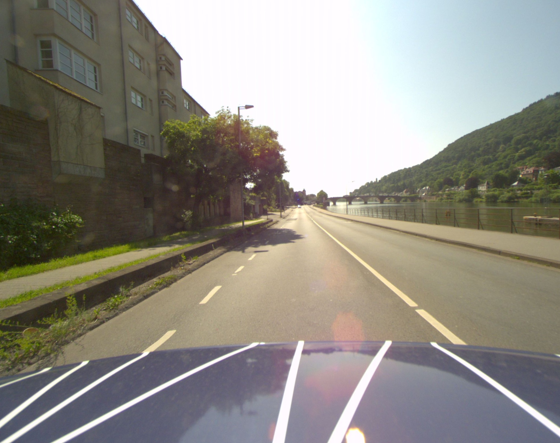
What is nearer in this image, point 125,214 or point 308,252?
point 308,252

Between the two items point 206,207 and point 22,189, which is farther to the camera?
point 206,207

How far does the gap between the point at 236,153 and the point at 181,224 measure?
5.90 metres

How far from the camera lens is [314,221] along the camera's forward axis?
30.1 meters

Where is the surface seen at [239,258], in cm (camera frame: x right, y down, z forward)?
(-141, 134, 954)

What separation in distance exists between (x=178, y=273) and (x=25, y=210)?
5.50 m

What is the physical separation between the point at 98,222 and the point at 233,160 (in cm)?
749

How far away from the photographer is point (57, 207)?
9.68 meters

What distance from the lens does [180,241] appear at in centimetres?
1366

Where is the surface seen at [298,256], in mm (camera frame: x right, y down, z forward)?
(733, 1227, 9225)

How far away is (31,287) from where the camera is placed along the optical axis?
19.8 ft

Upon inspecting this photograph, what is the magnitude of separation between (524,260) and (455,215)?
8163mm

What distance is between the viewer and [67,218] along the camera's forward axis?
30.0 ft

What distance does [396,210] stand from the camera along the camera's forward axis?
2272 centimetres

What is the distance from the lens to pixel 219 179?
58.9 feet

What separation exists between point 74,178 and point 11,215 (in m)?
2.31

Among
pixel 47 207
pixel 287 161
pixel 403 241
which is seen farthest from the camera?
pixel 287 161

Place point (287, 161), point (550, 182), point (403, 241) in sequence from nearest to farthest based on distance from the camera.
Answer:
point (403, 241)
point (287, 161)
point (550, 182)

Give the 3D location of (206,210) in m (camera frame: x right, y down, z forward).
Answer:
(-6.51, -1.00, 24.04)

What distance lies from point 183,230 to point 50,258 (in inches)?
385

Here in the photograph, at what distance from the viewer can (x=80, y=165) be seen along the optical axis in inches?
403

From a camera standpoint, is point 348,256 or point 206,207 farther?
point 206,207

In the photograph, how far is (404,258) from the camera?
7843mm
